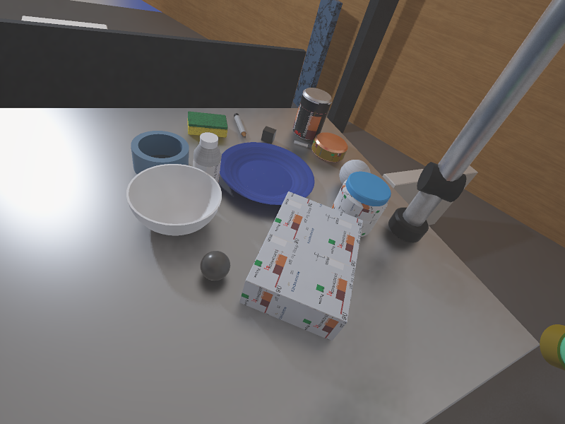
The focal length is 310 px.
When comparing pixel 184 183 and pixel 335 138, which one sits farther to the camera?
pixel 335 138

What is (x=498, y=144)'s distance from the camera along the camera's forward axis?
2.420m

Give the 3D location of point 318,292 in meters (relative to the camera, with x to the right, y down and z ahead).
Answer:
(0.048, 0.107, 0.417)

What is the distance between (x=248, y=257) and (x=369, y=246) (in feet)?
0.768

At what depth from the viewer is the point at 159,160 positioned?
1.784 ft

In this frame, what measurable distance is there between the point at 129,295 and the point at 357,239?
343 mm

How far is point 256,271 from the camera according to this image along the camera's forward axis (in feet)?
1.368

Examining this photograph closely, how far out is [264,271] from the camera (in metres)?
0.419

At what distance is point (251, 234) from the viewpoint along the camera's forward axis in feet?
1.763

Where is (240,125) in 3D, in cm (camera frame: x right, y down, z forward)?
(-10.2, -21.0, 75.5)

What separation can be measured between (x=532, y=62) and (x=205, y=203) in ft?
1.669

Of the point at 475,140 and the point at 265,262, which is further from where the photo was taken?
the point at 475,140

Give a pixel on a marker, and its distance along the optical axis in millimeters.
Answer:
(240, 125), 755 millimeters

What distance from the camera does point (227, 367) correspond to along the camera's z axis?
38.0 centimetres

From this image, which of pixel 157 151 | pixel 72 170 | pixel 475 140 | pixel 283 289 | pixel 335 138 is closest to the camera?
pixel 283 289

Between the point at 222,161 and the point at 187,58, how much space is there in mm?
413

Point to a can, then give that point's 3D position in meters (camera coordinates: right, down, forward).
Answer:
(329, 147), at (0.111, -0.153, 0.737)

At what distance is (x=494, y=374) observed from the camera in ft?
1.503

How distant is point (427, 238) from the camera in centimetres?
64.2
